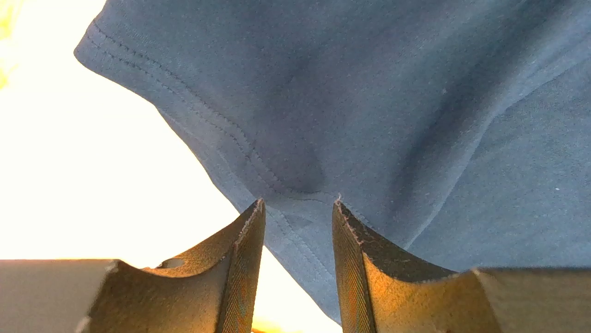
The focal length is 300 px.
**Question:** Compute the depth of the spot at (542, 174) in camera coordinates.
A) 251 mm
B) 138 mm
C) 76 mm
**Answer:** B) 138 mm

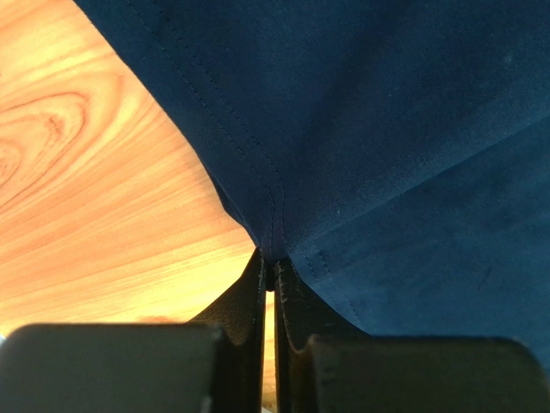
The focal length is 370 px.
**Question:** Compute the depth of the spot at (452, 238) in camera coordinates.
A) 102 mm
B) 153 mm
**Answer:** B) 153 mm

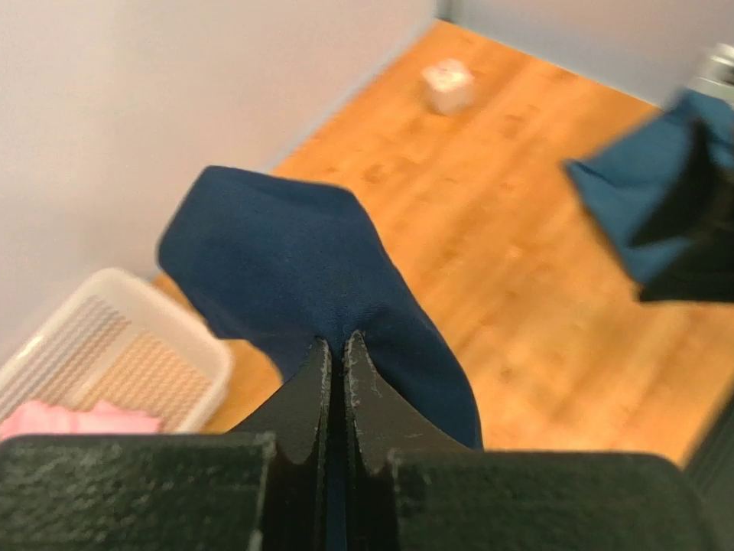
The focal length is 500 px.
**Question:** Compute the depth of the spot at (442, 47) in camera coordinates.
A) 2014 mm
B) 1391 mm
C) 961 mm
D) 2916 mm
**Answer:** C) 961 mm

